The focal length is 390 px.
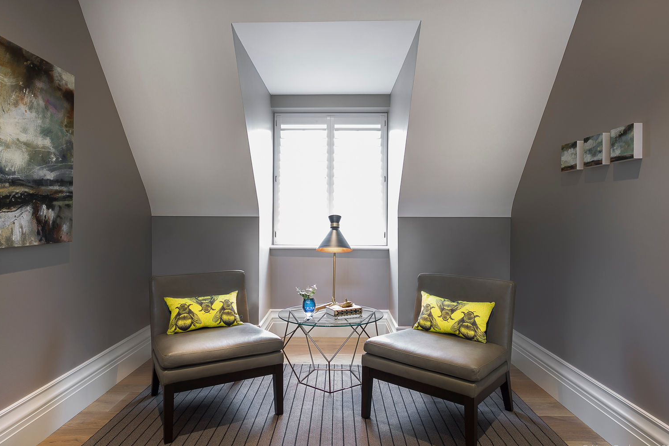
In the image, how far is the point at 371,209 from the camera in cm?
400

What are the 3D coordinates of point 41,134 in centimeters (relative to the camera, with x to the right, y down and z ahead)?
(-157, -47, 208)

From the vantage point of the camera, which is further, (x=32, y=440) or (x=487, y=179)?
(x=487, y=179)

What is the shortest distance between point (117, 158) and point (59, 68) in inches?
30.8

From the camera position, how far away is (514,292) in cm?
245

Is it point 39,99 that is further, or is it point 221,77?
point 221,77

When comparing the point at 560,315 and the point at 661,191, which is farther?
the point at 560,315

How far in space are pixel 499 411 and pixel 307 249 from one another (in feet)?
7.17

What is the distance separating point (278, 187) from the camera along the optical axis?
4015 mm

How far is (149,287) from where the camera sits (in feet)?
8.55

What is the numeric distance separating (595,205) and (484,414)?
1408mm

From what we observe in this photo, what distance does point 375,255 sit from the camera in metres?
3.95

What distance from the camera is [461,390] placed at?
2.03m

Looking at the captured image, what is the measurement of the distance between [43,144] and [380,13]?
81.8 inches

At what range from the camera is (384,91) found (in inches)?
150

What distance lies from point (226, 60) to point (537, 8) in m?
1.98

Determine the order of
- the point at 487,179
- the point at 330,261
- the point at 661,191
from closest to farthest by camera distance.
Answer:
1. the point at 661,191
2. the point at 487,179
3. the point at 330,261

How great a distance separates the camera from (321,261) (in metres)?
3.95

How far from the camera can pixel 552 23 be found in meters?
2.41

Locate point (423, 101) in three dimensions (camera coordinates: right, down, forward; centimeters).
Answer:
(65, -89, 286)

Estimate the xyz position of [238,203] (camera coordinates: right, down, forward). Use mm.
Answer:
(-851, -174, 3460)

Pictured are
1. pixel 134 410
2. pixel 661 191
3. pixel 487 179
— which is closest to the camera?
pixel 661 191

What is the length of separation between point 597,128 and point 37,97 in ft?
10.1
